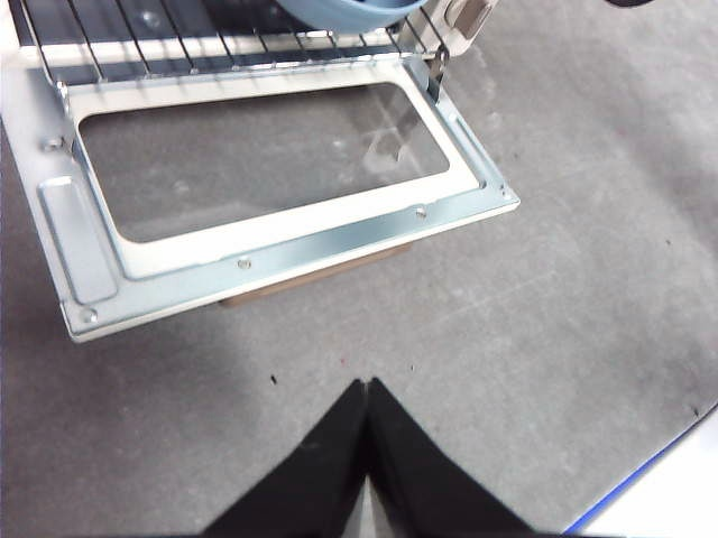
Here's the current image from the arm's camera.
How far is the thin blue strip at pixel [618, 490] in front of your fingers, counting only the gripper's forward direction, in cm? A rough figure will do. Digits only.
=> 16
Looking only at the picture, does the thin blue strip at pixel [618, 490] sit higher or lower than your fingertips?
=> lower
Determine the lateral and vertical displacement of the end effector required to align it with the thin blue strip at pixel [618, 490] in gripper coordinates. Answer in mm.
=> right by 164; down by 184
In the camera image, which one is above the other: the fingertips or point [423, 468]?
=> the fingertips
